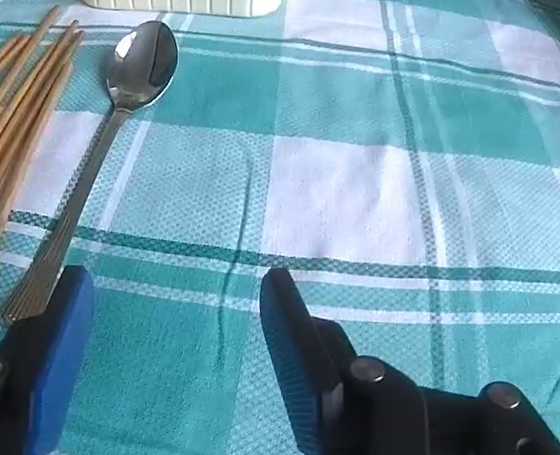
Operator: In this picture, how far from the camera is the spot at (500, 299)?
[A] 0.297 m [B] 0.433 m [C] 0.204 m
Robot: C
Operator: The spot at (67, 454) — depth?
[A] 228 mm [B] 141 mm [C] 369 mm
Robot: B
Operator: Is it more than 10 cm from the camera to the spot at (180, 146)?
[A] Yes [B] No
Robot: A
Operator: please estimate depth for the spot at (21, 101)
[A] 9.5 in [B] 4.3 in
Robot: A
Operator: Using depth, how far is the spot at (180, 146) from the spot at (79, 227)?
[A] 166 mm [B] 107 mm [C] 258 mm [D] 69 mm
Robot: D
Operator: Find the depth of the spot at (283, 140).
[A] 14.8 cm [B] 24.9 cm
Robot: B
